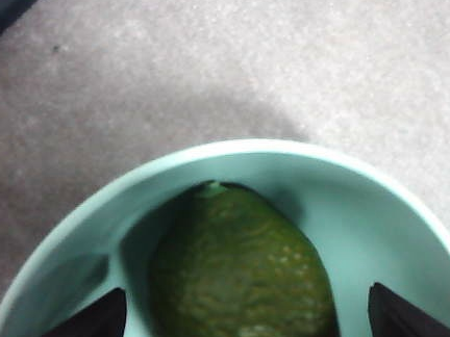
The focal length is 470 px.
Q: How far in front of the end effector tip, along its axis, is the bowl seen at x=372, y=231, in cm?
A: 2.1 centimetres
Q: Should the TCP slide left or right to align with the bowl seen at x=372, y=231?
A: right
